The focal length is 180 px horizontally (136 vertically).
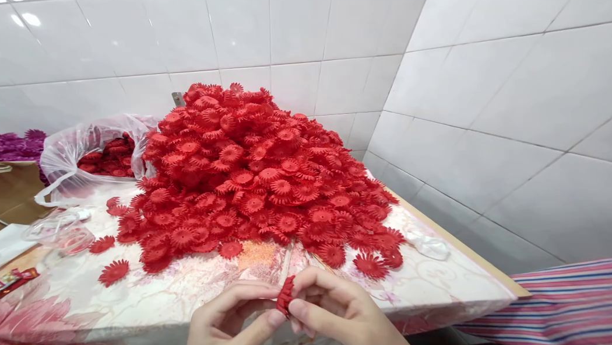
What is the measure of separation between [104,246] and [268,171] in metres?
0.331

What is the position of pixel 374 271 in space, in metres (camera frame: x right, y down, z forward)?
(0.086, 0.175, 0.281)

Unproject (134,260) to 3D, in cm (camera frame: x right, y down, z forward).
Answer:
(-26.2, 18.4, 22.5)

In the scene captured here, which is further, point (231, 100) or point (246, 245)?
point (231, 100)

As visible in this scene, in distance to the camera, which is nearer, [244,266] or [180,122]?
[244,266]

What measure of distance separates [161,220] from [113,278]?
0.116 metres

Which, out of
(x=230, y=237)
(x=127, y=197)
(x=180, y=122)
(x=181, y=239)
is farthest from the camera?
(x=127, y=197)

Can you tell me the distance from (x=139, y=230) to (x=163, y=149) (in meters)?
0.207

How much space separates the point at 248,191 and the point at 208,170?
3.87 inches

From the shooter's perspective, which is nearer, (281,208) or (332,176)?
(281,208)

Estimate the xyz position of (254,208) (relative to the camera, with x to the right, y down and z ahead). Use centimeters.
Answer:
(-8.4, 7.8, 29.1)

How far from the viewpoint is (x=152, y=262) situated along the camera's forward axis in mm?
219

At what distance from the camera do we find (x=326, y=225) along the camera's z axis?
298mm

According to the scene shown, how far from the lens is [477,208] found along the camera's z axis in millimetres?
549

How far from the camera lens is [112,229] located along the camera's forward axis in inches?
10.33

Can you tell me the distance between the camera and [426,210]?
0.682m

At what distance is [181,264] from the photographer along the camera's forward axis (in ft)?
0.770

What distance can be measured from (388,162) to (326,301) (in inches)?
26.09

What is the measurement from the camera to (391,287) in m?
0.267

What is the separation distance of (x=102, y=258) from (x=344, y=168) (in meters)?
0.485

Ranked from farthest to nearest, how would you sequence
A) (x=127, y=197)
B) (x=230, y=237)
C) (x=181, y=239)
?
(x=127, y=197), (x=230, y=237), (x=181, y=239)

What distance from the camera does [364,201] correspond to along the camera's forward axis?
396mm

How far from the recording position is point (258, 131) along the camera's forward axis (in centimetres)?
35.7
